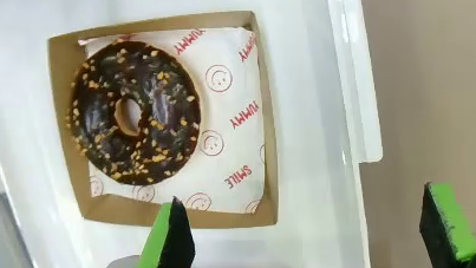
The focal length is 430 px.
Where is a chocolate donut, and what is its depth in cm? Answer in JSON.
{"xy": [144, 152], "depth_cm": 24.9}
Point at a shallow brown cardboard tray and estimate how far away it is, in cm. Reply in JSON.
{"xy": [116, 209], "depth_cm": 28.1}
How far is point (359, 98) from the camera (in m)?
0.241
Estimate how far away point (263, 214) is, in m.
0.259
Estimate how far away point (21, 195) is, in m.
0.316
